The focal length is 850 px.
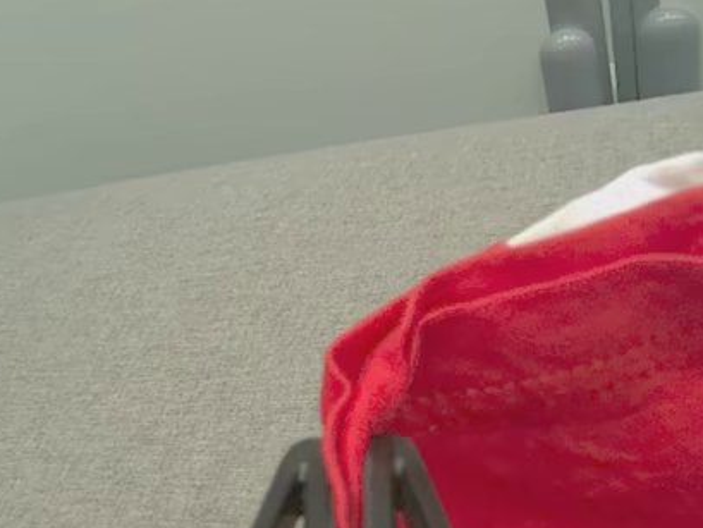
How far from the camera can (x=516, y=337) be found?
0.357ft

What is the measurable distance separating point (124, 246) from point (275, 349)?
4.98 inches

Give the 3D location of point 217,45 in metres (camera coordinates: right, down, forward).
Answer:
(-0.105, -0.168, 0.690)

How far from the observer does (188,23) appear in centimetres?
68.1

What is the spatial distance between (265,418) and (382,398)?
0.18m

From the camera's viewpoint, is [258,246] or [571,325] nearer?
[571,325]

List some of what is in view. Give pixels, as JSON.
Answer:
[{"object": "garment", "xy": [592, 411]}]

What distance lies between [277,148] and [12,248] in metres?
0.35

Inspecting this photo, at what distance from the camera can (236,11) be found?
26.26 inches

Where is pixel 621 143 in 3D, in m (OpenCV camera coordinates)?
(0.104, -0.045, 0.340)

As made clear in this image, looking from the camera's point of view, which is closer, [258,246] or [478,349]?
[478,349]

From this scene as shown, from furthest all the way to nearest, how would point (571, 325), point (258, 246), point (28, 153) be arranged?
1. point (28, 153)
2. point (258, 246)
3. point (571, 325)

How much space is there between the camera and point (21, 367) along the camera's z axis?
1.140 feet

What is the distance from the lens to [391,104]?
699mm

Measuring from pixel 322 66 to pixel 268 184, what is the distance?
31.1 cm

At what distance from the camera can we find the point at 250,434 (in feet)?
0.91

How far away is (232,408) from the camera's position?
29.0 cm

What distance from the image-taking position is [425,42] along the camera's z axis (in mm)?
656
